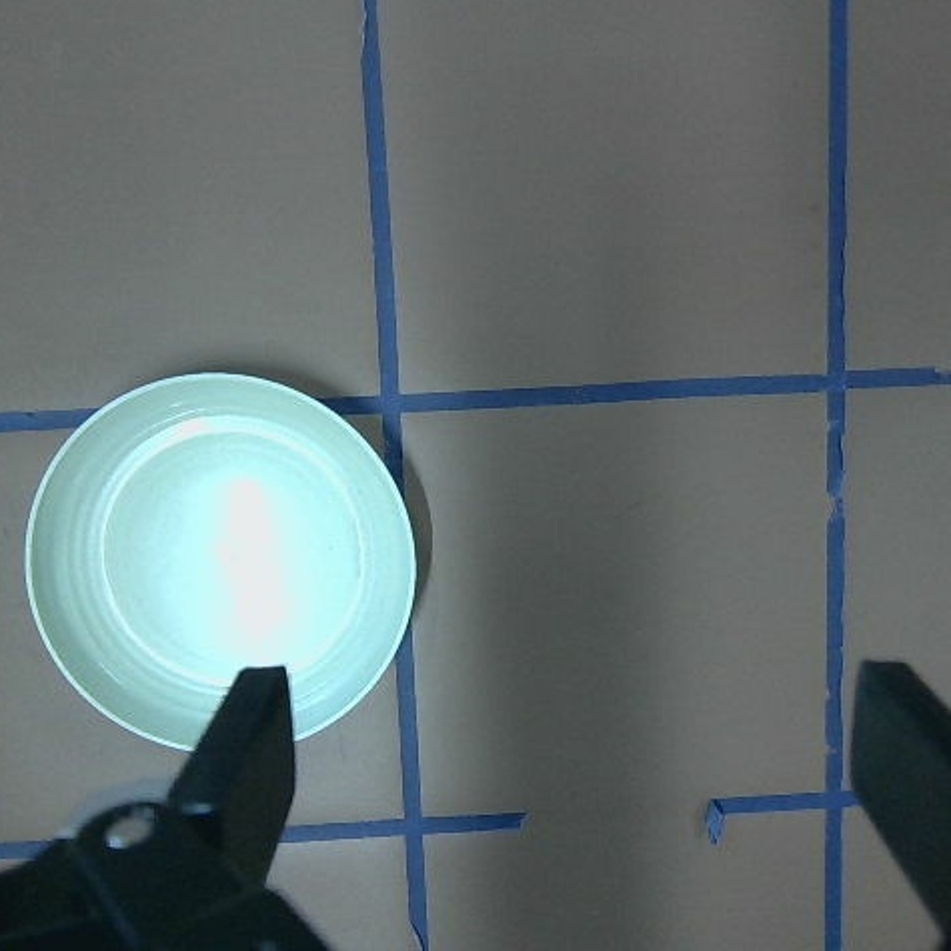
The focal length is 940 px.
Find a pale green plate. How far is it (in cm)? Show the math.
Location: (221, 529)
Endpoints: (26, 576), (411, 541)
Size in the image = √((411 − 26)² + (576 − 541)²) = 387 px
Physical size ≈ 19.4 cm
Depth = focal length × physical size ÷ size in the image = 940 × 19.4 ÷ 387 = 47.1 cm
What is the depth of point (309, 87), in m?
0.47
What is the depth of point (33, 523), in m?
0.47
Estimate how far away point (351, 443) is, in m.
0.47
